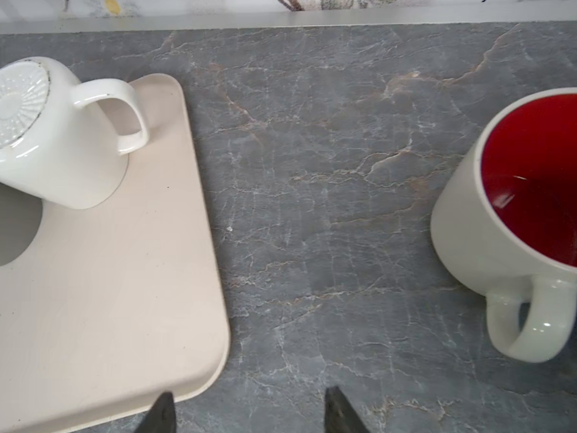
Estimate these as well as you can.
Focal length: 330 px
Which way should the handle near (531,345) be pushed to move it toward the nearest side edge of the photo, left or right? right
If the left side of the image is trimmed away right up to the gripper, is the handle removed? no
